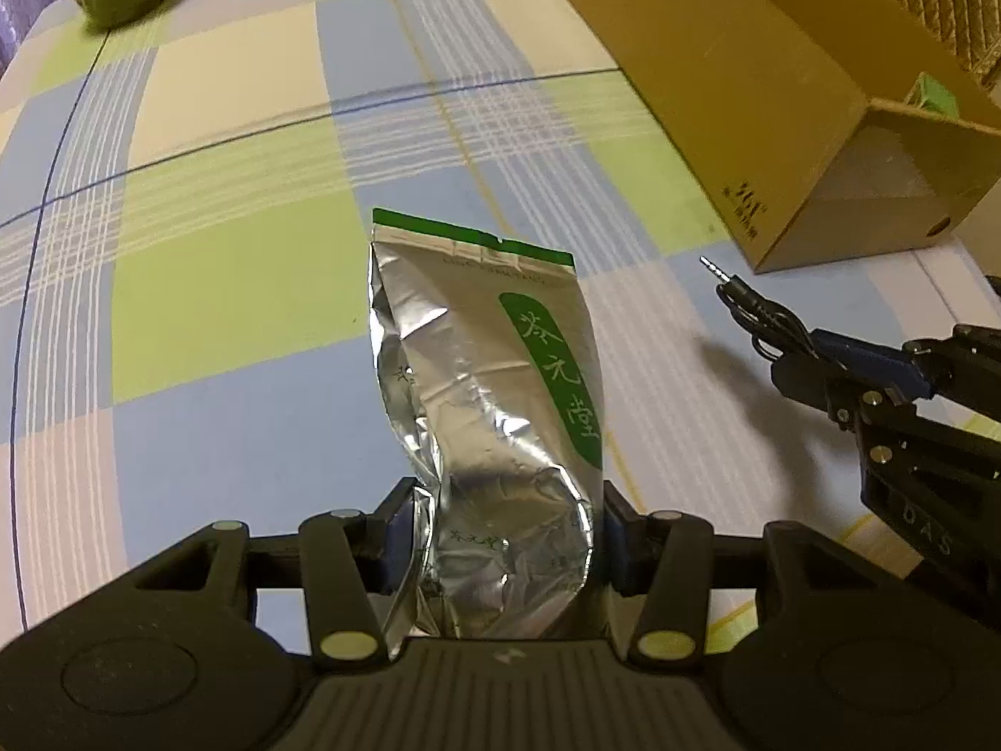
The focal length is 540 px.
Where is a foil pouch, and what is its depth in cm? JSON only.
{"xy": [480, 328], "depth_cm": 14.2}
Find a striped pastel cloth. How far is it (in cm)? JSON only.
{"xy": [153, 348], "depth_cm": 22.5}
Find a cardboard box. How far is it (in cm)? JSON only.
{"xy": [779, 69], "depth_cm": 21.5}
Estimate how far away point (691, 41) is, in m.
0.27
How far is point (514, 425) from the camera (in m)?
0.13
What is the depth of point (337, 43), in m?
0.35
